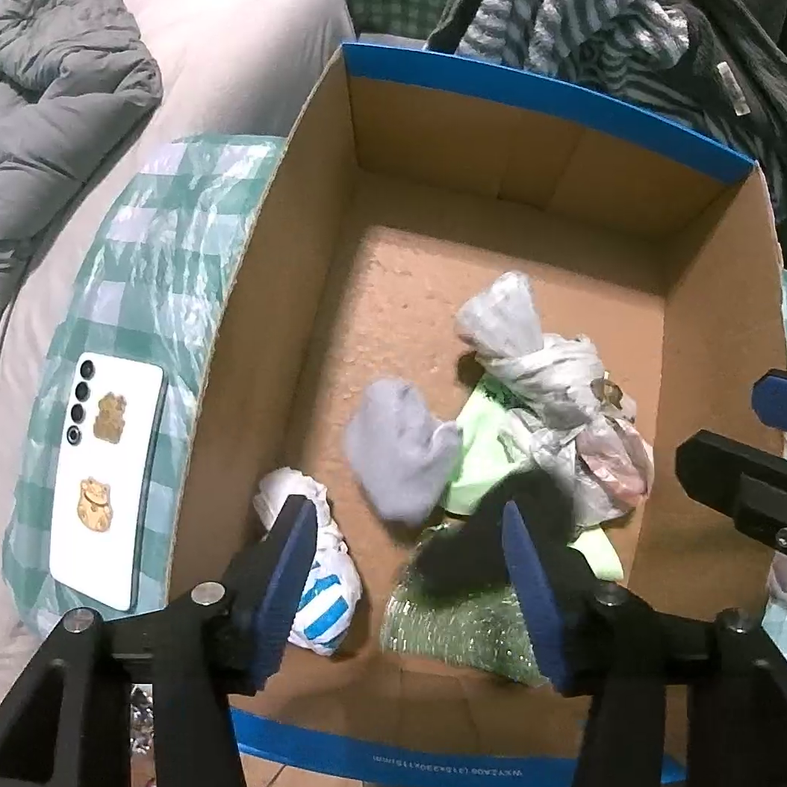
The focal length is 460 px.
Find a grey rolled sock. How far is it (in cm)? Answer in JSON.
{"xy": [397, 447], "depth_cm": 20.2}
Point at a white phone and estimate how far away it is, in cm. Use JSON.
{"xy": [107, 481], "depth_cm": 23.7}
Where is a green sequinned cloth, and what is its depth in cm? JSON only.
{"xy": [454, 623], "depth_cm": 22.1}
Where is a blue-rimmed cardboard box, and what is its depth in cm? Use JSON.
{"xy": [529, 85], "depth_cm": 17.6}
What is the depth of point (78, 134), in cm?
46.6
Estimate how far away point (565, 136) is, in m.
0.202
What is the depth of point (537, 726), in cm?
17.2
